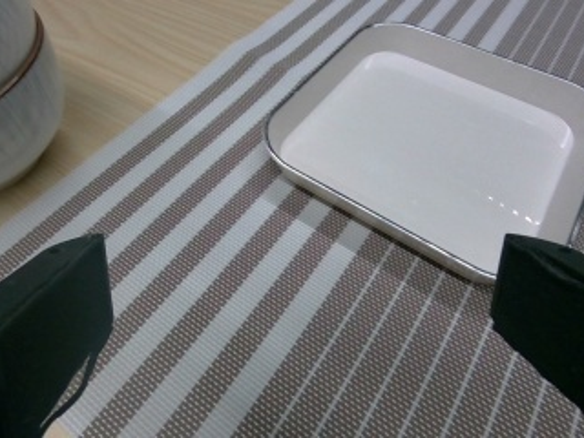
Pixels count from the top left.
- real distance the point at x=318, y=354 to the point at x=42, y=219: 149 millimetres
- real distance the point at x=316, y=130 to the point at x=564, y=66: 184 millimetres
- real distance the point at x=152, y=312 to the point at x=440, y=351: 122 millimetres
- distance from camera to the point at x=42, y=219: 190 millimetres
- measured depth of the point at x=440, y=351: 166 millimetres
- estimated depth of the point at x=502, y=61: 247 millimetres
- deeper object, the point at x=318, y=354 vs the point at x=564, y=66: the point at x=564, y=66
- larger camera distance the point at x=152, y=312 or the point at x=316, y=130: the point at x=316, y=130
